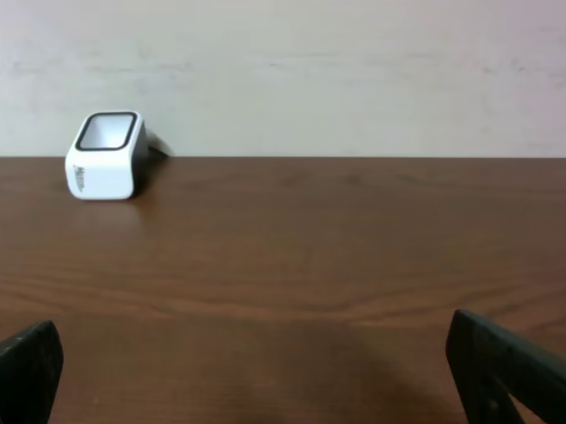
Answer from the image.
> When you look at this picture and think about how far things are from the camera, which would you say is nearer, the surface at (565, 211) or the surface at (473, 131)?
The surface at (565, 211).
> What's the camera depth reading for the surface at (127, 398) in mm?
254 millimetres.
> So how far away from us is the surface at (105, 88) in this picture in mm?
553 millimetres.
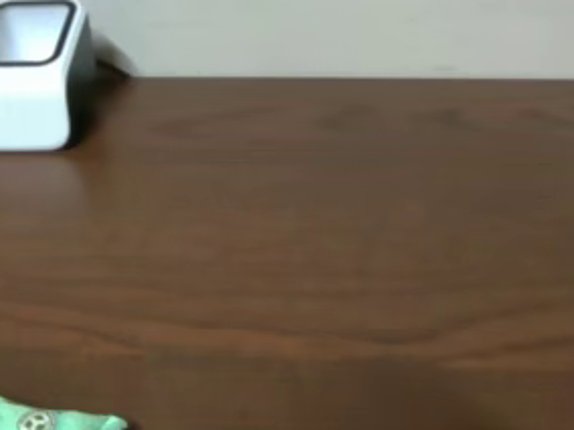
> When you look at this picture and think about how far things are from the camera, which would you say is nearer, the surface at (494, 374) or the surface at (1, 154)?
The surface at (494, 374).
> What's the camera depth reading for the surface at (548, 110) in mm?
534 millimetres.
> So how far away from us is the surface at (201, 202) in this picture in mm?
435 millimetres.
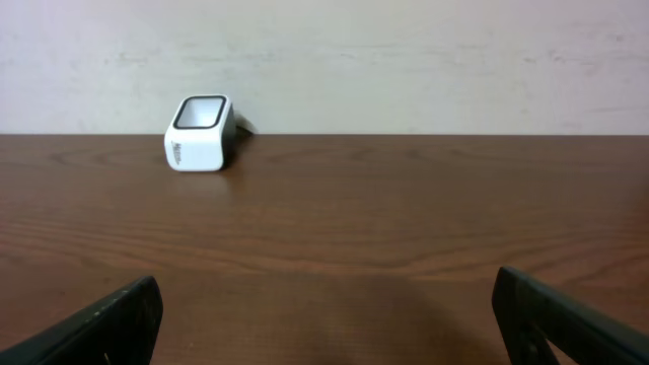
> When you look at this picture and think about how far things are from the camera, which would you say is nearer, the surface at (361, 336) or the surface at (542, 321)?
The surface at (542, 321).
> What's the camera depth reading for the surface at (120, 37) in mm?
557 millimetres.
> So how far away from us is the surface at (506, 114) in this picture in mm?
555 millimetres.
